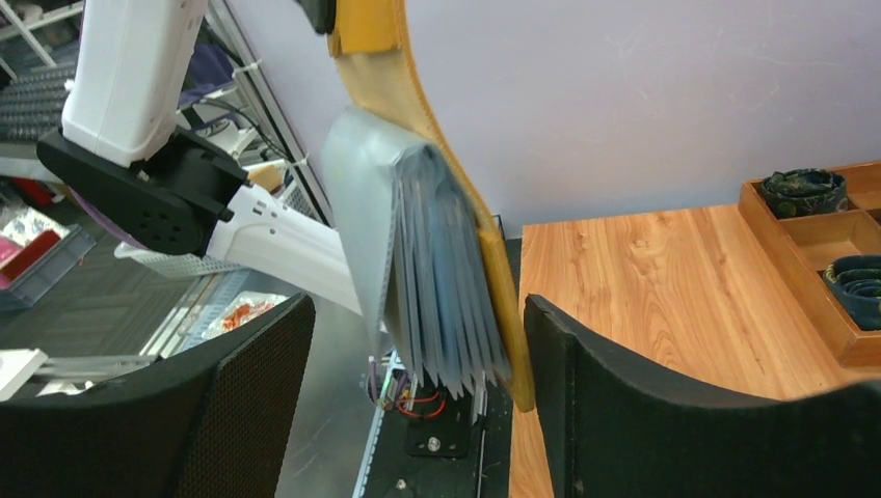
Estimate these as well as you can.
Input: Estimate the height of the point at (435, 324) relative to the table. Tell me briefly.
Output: Relative to the table, the height of the point at (435, 324) is 14.8 in.
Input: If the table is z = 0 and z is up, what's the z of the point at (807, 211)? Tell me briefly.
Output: Measured up from the table, the point at (807, 211) is at 2.1 in.
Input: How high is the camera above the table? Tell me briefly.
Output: The lens's height over the table is 17.8 in.
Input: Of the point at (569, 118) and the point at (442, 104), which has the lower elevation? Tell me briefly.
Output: The one that's lower is the point at (569, 118).
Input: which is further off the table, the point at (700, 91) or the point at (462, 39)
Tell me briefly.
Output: Of the point at (700, 91) and the point at (462, 39), the point at (462, 39) is higher.
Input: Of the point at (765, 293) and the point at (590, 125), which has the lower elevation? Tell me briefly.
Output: The one that's lower is the point at (765, 293).
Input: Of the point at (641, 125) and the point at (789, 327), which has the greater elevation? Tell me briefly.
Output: Of the point at (641, 125) and the point at (789, 327), the point at (641, 125) is higher.
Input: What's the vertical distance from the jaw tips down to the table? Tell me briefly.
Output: The tool tip's height over the table is 13.7 in.
